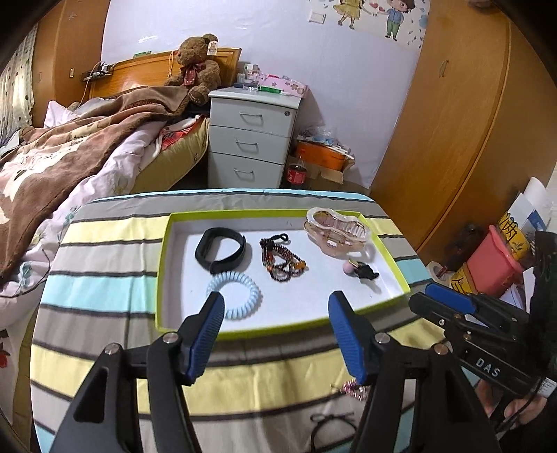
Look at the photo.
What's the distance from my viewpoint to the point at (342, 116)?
~113.9 cm
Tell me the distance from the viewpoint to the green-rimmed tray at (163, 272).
~19.3 cm
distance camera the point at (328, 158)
~112.7 cm
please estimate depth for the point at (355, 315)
~9.3 cm
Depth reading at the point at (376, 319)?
~22.4 cm
